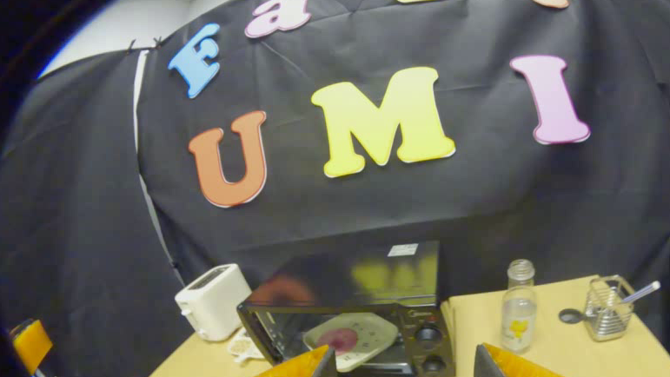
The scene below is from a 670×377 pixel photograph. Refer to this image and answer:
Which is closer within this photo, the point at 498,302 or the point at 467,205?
the point at 498,302

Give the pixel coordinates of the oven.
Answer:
[355,315]

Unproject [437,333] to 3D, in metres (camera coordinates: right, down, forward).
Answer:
(0.128, 0.212, 0.299)

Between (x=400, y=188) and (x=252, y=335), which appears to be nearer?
(x=252, y=335)

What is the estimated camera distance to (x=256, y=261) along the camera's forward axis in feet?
2.906

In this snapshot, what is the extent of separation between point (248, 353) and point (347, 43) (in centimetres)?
95.7

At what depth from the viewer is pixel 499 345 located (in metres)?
0.363

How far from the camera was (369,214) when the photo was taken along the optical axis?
0.755 metres

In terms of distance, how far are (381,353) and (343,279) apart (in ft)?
0.549

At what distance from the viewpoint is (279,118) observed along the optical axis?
80.3 cm

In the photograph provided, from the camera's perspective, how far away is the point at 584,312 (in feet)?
1.107

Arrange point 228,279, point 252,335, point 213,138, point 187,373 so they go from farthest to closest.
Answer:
point 213,138
point 228,279
point 187,373
point 252,335

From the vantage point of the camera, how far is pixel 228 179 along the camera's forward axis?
0.875 meters

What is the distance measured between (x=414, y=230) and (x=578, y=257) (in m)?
0.503

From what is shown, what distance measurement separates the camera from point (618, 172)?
1.581 ft

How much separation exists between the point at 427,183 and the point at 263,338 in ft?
1.855

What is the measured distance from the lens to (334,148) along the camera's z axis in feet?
2.512

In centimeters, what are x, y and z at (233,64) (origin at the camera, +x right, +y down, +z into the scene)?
(-37.4, -50.0, 83.7)
